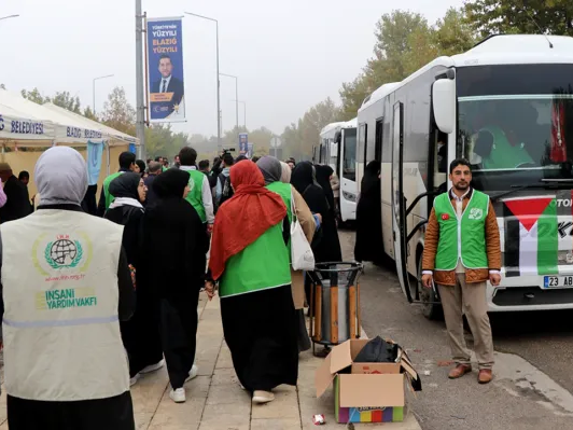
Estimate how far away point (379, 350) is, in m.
5.551
